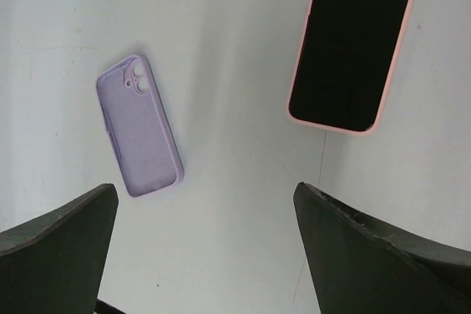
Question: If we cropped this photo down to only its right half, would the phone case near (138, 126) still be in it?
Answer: no

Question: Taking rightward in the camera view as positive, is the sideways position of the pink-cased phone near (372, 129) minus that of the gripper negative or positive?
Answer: positive

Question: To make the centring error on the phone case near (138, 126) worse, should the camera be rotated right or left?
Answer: right

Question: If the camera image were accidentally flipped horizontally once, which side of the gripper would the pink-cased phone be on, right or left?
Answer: left

